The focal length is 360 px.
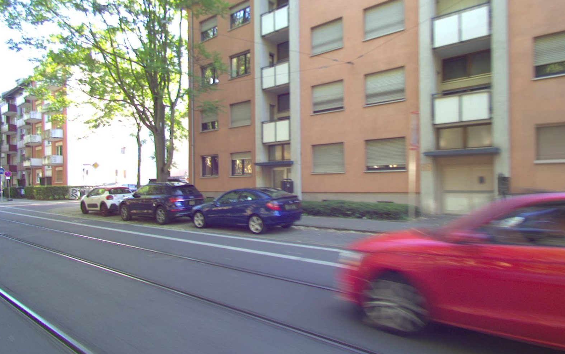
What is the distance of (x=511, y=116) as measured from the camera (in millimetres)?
12887

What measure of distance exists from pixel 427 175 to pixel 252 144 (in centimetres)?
963

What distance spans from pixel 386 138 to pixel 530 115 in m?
4.95

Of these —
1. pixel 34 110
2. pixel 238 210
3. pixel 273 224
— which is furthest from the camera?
pixel 34 110

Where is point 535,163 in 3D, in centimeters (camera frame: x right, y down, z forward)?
(840, -42, 1250)

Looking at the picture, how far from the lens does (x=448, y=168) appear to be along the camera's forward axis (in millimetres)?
14435

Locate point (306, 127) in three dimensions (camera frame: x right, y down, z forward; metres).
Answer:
(1.18, -2.42, 18.02)

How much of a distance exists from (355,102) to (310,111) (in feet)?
7.83

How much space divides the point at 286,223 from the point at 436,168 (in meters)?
7.06

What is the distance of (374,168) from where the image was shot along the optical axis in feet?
52.7

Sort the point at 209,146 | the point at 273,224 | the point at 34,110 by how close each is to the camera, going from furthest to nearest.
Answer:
1. the point at 34,110
2. the point at 209,146
3. the point at 273,224

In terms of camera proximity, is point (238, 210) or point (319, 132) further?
point (319, 132)

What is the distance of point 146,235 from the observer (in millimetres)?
10879

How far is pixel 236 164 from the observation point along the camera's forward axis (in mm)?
21769

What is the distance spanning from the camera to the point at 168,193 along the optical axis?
44.9ft

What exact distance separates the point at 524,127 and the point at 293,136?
30.8 ft

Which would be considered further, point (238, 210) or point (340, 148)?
point (340, 148)

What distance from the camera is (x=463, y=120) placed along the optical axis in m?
13.6

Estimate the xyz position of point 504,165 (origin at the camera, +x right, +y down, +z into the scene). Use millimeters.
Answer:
(7601, -371, 12823)

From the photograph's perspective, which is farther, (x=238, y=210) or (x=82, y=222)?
(x=82, y=222)

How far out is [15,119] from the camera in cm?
4931

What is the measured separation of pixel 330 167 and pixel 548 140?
8177 mm

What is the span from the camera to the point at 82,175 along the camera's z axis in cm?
3241
